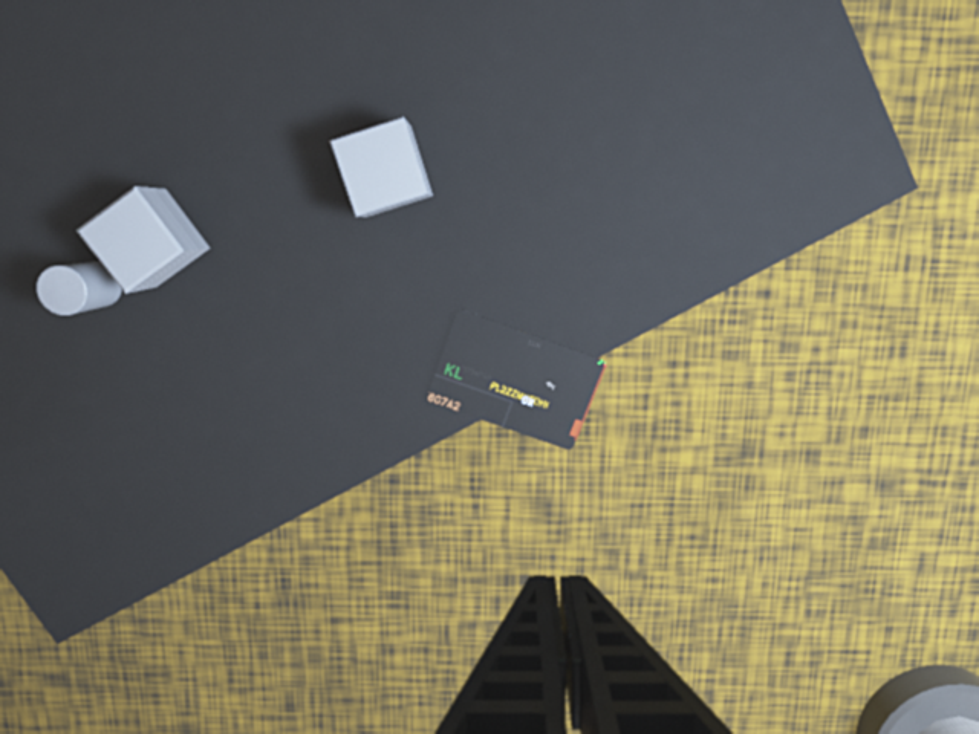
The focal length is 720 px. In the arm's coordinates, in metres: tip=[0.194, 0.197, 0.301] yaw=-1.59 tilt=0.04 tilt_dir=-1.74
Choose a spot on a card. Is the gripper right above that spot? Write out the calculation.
Card: pixel (516, 379)
Going straight down, the gripper lands at: (512, 373)
Gap right in the picture ~ 0.002 m
Gap up in the picture ~ -0.004 m
Picture right, in the arm's axes = (cos(yaw), sin(yaw)) = (cos(-1.59), sin(-1.59)) = (-0.019, -1.000)
Picture up, in the arm's axes = (-sin(yaw), cos(yaw)) = (1.000, -0.019)
Move = gap right * picture right + gap up * picture up = 0.002 * (-0.019, -1.000) + (-0.004) * (1.000, -0.019) = (-0.004, -0.002) m
New position = tip + move = (0.194, 0.197) + (-0.004, -0.002) = (0.190, 0.195) m
Length of the move = sqrt((-0.004)**2 + (-0.002)**2) = 0.004 m
Lined up (within 0.02 m)? 0.004 < 0.02, so yes
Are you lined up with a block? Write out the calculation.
Block: pixel (381, 167)
Going straight down, the gripper lands at: (512, 373)
Gap right in the picture ~ -0.061 m
Gap up in the picture ~ 0.107 m
Picture right, in the arm's axes = (cos(yaw), sin(yaw)) = (cos(-1.59), sin(-1.59)) = (-0.019, -1.000)
Picture up, in the arm's axes = (-sin(yaw), cos(yaw)) = (1.000, -0.019)
Move = gap right * picture right + gap up * picture up = -0.061 * (-0.019, -1.000) + 0.107 * (1.000, -0.019) = (0.108, 0.059) m
New position = tip + move = (0.194, 0.197) + (0.108, 0.059) = (0.302, 0.256) m
Length of the move = sqrt(0.108**2 + 0.059**2) = 0.123 m
Lined up (within 0.02 m)? 0.123 >= 0.02, so no
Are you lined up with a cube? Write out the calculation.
Cube: pixel (143, 239)
Going straight down, the gripper lands at: (512, 373)
Gap right in the picture ~ -0.175 m
Gap up in the picture ~ 0.076 m
Picture right, in the arm's axes = (cos(yaw), sin(yaw)) = (cos(-1.59), sin(-1.59)) = (-0.019, -1.000)
Picture up, in the arm's axes = (-sin(yaw), cos(yaw)) = (1.000, -0.019)
Move = gap right * picture right + gap up * picture up = -0.175 * (-0.019, -1.000) + 0.076 * (1.000, -0.019) = (0.079, 0.174) m
New position = tip + move = (0.194, 0.197) + (0.079, 0.174) = (0.273, 0.371) m
Length of the move = sqrt(0.079**2 + 0.174**2) = 0.191 m
Lined up (within 0.02 m)? 0.191 >= 0.02, so no
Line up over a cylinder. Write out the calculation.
Cylinder: pixel (77, 288)
Going straight down, the gripper lands at: (512, 373)
Gap right in the picture ~ -0.210 m
Gap up in the picture ~ 0.054 m
Picture right, in the arm's axes = (cos(yaw), sin(yaw)) = (cos(-1.59), sin(-1.59)) = (-0.019, -1.000)
Picture up, in the arm's axes = (-sin(yaw), cos(yaw)) = (1.000, -0.019)
Move = gap right * picture right + gap up * picture up = -0.210 * (-0.019, -1.000) + 0.054 * (1.000, -0.019) = (0.058, 0.209) m
New position = tip + move = (0.194, 0.197) + (0.058, 0.209) = (0.252, 0.406) m
Length of the move = sqrt(0.058**2 + 0.209**2) = 0.217 m
Already lined up (within 0.02 m)? 0.217 >= 0.02, so no
